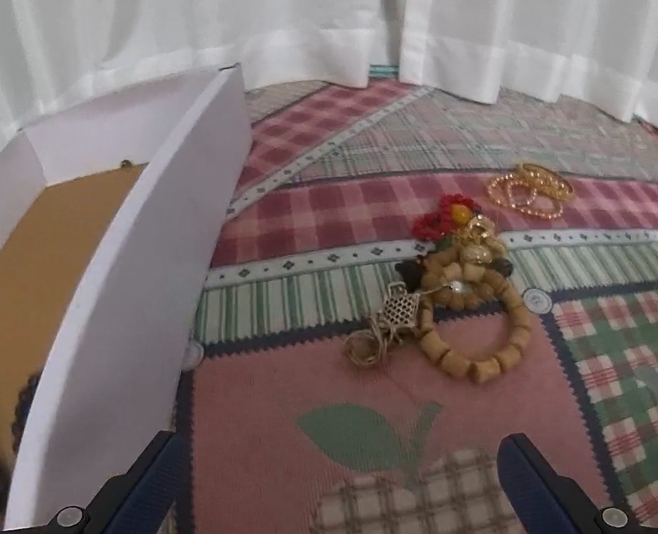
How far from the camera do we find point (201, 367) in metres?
0.23

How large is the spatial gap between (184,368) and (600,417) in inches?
10.70

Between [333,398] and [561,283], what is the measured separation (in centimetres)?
19.8

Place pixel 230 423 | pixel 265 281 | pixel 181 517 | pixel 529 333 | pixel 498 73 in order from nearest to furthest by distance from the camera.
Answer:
pixel 181 517 → pixel 230 423 → pixel 529 333 → pixel 265 281 → pixel 498 73

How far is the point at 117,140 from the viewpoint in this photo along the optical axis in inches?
15.05

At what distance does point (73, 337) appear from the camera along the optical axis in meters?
0.13

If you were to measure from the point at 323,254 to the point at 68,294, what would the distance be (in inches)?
8.65

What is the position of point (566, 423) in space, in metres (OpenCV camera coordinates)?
(0.145, 0.089, 0.184)

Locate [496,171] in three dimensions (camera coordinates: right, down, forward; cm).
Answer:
(17.1, -10.4, 36.3)

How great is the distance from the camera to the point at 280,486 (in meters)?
0.17

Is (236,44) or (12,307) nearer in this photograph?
(12,307)

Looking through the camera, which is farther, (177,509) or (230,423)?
(230,423)

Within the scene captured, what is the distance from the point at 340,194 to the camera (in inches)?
13.29

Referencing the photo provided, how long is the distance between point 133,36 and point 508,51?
57.2 centimetres

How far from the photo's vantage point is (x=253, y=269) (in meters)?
0.28

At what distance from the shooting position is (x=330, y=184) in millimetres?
349

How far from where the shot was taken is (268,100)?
1.654 feet

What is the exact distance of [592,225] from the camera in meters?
0.31

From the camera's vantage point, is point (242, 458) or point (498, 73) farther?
point (498, 73)

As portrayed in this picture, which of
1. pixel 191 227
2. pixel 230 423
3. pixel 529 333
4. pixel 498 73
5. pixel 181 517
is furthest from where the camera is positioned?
pixel 498 73

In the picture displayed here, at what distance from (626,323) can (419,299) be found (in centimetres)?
17.6

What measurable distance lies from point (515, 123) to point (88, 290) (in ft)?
1.69

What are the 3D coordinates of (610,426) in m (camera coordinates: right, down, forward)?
(0.180, 0.094, 0.177)
